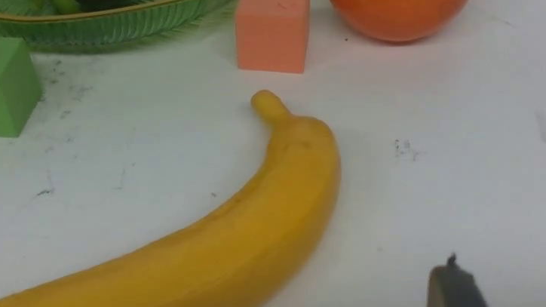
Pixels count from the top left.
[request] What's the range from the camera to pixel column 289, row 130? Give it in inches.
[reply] 11.0 inches
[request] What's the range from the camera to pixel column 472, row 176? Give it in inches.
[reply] 11.8 inches
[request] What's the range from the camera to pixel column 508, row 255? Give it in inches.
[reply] 10.5 inches
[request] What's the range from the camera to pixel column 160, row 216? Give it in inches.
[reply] 11.3 inches
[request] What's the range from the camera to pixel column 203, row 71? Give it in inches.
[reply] 14.1 inches
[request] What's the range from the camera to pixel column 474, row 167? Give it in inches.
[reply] 11.9 inches
